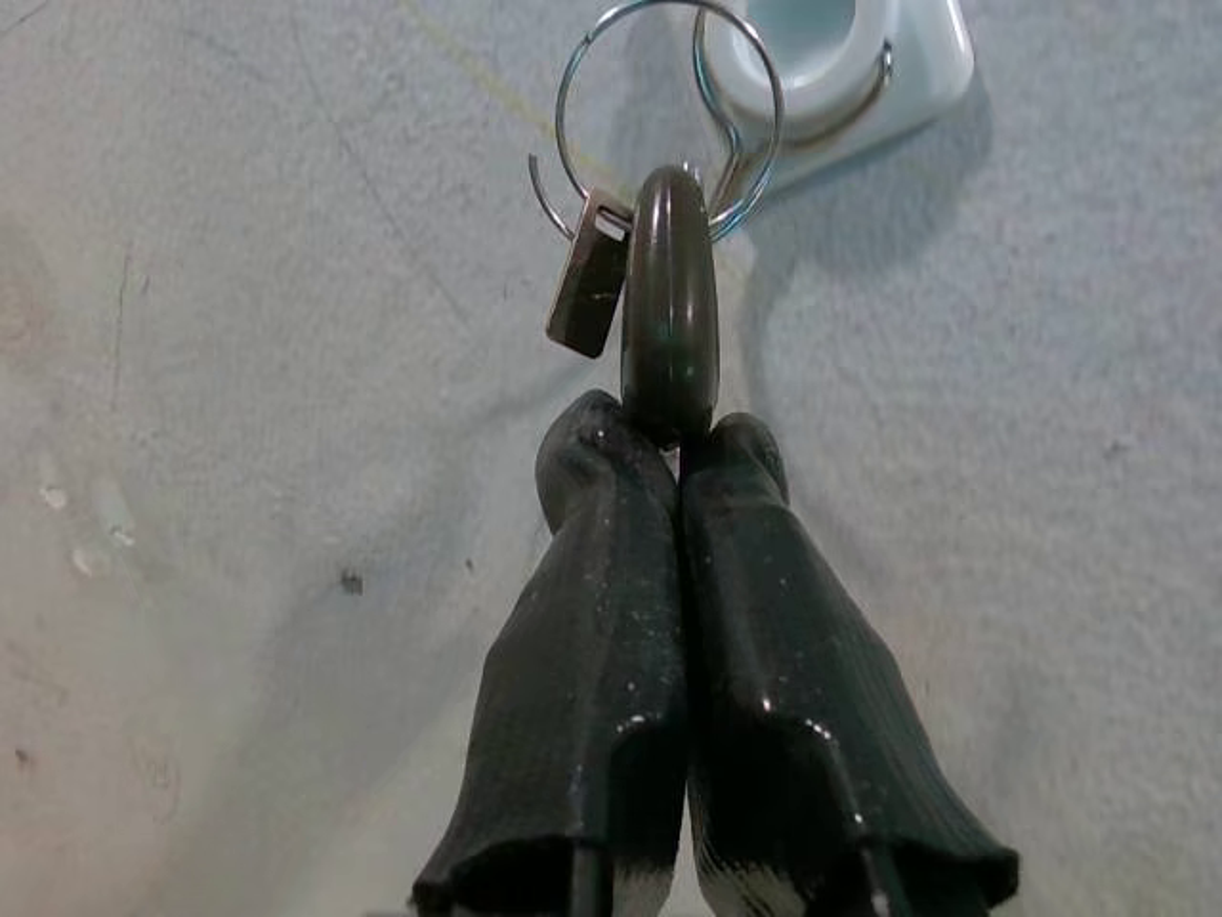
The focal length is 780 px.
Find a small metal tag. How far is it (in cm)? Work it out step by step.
Location: (592, 281)
Edge pixels: (571, 349), (616, 201)
Size in pixels = sqrt((616 - 571)**2 + (349 - 201)**2) = 155 px
True size ~ 2.5 cm
Depth = focal length * true size / size in pixels = 780 * 2.5 / 155 = 12.6 cm
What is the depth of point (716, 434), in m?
0.11
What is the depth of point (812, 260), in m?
0.13
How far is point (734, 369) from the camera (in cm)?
14.5
